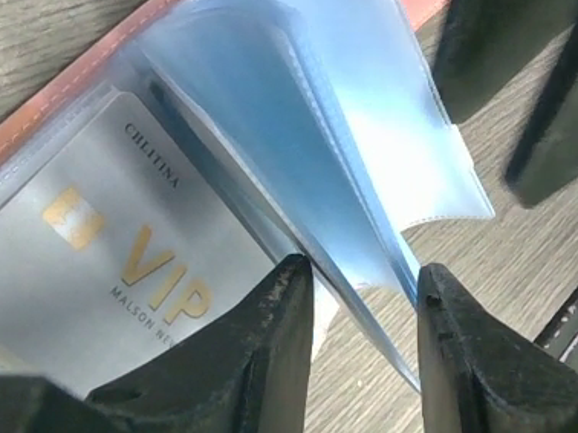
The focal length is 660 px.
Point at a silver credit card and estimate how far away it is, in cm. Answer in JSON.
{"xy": [113, 256], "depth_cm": 13.7}
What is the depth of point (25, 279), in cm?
12.3
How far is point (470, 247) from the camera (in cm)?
26.2
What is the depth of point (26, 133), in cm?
13.2
